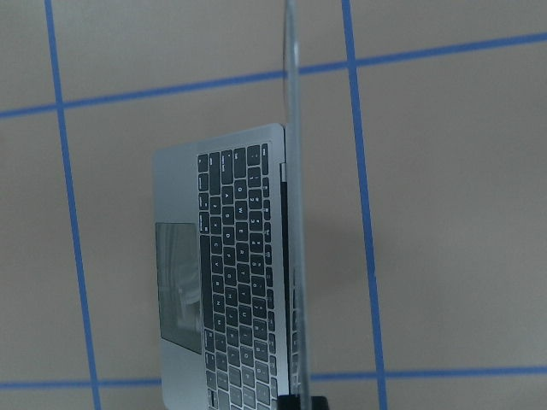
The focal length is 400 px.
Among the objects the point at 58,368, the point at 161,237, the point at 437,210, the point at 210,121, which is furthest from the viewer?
the point at 58,368

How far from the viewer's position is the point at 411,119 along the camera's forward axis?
1.595 feet

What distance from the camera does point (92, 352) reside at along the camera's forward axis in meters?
0.56

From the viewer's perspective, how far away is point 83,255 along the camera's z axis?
55.7 cm

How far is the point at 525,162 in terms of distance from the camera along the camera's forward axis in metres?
0.47

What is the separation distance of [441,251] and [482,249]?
0.157 ft

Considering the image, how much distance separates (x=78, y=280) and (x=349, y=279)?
377mm

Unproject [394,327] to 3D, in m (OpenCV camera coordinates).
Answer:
(0.153, 0.153, 0.502)

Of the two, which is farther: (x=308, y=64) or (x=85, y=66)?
(x=85, y=66)

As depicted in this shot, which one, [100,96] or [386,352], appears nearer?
[386,352]

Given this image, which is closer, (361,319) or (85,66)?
(361,319)

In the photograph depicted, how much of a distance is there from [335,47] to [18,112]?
44.8 cm

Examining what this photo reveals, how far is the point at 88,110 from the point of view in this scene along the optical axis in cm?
54.5

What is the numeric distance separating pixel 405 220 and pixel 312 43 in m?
0.25

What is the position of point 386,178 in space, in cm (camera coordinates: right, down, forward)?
(14.1, -3.6, 49.4)

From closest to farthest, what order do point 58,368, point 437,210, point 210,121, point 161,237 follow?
point 161,237 < point 437,210 < point 210,121 < point 58,368

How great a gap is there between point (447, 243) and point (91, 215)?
0.47 m

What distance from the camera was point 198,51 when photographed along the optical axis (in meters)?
0.52

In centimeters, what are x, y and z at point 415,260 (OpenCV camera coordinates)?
(17.7, 6.7, 49.4)

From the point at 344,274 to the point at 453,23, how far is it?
1.093ft

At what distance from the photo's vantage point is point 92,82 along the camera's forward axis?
0.54 meters

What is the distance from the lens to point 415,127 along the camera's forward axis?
1.595 feet

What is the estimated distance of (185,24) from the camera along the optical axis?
1.708 feet
